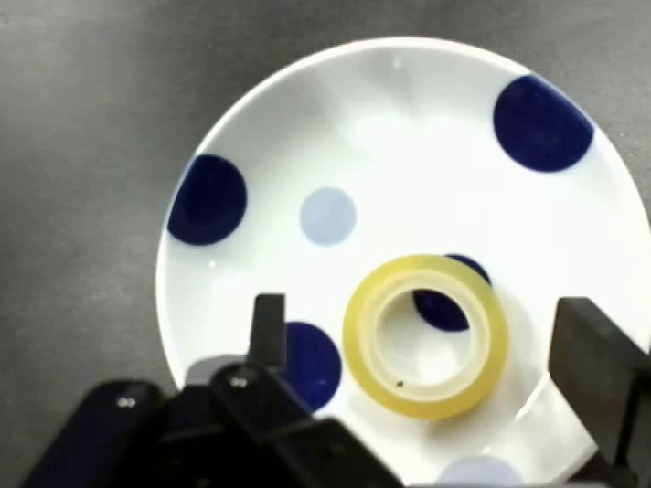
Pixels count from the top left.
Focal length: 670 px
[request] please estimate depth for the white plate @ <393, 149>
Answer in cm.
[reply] Approximately 20.8 cm
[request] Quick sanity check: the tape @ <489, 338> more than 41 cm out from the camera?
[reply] No
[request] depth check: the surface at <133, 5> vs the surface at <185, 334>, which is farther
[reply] The surface at <133, 5>
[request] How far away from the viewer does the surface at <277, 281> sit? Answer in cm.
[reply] Approximately 21.5 cm
